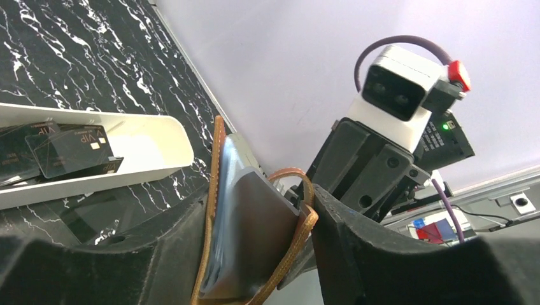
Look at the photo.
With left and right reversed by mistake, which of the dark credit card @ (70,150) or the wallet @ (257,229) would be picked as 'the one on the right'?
the dark credit card
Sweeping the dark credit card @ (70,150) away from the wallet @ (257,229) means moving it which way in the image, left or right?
left
